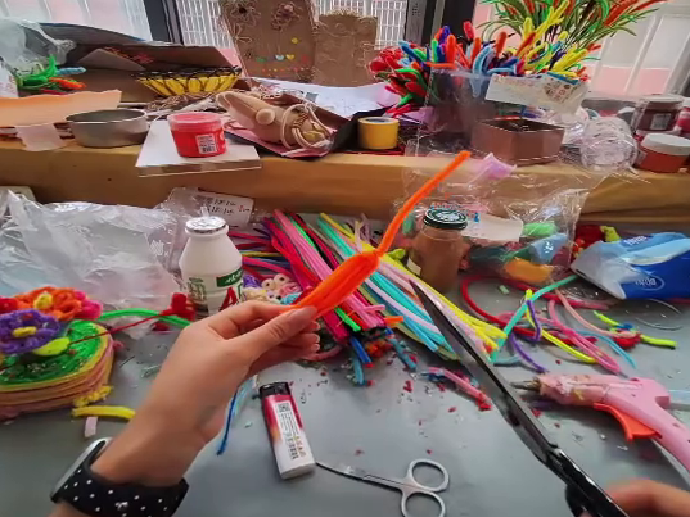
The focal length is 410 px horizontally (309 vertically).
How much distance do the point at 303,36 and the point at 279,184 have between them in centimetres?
71.7

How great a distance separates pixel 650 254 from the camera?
16.84 inches

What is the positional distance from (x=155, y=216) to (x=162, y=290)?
0.314 feet

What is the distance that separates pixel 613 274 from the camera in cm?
43.8

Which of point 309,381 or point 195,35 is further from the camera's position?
point 195,35

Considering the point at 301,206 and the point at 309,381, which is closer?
the point at 309,381

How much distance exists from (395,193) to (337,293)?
313 millimetres

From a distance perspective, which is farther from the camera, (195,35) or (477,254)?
(195,35)

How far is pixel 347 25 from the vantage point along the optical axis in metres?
0.902

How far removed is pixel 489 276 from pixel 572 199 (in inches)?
6.32

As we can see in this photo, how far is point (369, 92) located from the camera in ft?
2.637

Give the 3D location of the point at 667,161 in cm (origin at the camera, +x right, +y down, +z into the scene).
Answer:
(43.5, -17.3, 49.5)

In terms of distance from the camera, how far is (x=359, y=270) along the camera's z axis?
0.267 meters

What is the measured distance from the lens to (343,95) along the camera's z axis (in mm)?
800

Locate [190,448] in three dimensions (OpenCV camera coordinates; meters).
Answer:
(-0.073, 0.119, 0.227)

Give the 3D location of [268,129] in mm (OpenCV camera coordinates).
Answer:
(-105, -235, 532)

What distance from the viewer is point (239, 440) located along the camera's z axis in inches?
12.56

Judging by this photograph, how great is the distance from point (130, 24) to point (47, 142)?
0.824 meters

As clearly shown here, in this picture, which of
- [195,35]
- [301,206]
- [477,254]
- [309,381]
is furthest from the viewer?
[195,35]

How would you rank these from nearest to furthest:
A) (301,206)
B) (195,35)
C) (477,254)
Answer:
1. (477,254)
2. (301,206)
3. (195,35)

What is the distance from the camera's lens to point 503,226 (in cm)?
48.3

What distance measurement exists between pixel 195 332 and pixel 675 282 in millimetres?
502

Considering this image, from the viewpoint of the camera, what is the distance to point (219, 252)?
0.361 m
